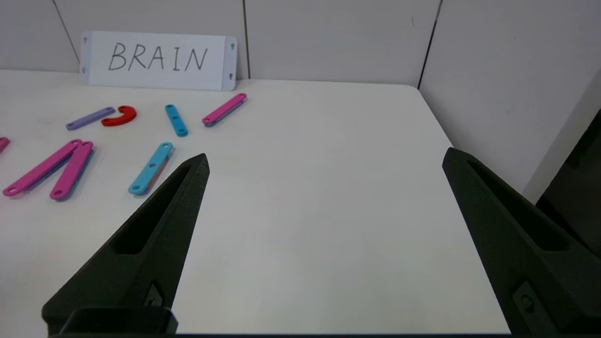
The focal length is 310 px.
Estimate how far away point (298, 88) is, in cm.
68.4
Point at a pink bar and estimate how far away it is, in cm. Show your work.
Location: (57, 157)
Opposite edges: (6, 195), (81, 140)
Size in the image = sqrt((81 - 6)^2 + (195 - 140)^2) = 93 px
Real size: about 12.4 cm
Distance from the camera = focal length * real size / size in the image = 310 * 12.4 / 93 = 41.3 cm
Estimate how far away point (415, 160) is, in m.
0.478
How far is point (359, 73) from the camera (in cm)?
70.0
